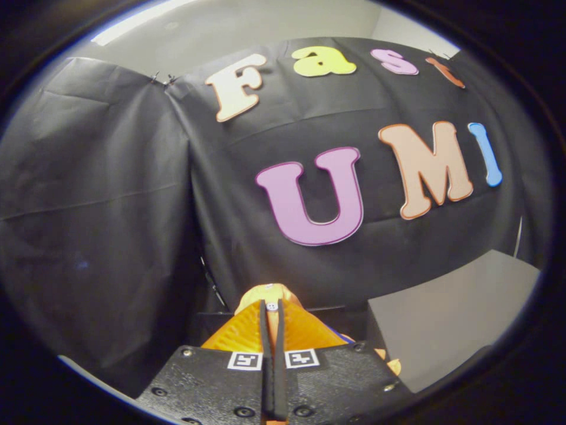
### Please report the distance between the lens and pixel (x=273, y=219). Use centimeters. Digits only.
59.5

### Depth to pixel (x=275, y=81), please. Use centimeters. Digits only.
51.4

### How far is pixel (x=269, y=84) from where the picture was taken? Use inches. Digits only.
20.4

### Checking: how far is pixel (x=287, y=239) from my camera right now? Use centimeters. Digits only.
59.1

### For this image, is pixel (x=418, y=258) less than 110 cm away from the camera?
yes

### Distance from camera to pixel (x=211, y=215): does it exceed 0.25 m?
yes

